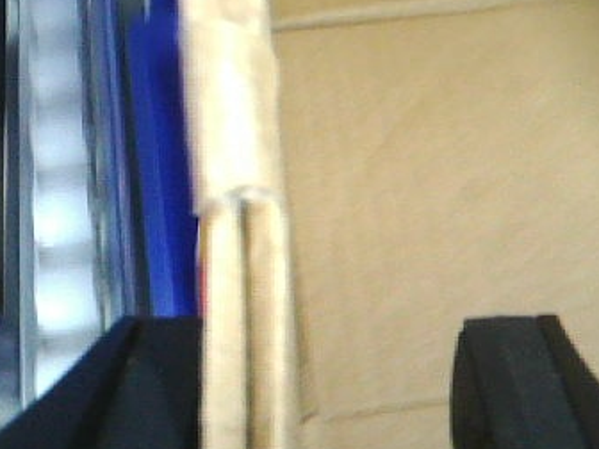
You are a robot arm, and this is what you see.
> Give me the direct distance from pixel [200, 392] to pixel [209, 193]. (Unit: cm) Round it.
Best guess: 2 cm.
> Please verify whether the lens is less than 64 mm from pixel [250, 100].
no
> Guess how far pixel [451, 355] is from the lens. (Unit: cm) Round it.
Somewhere near 29 cm.
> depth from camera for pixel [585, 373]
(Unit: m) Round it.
Approximately 0.10 m.
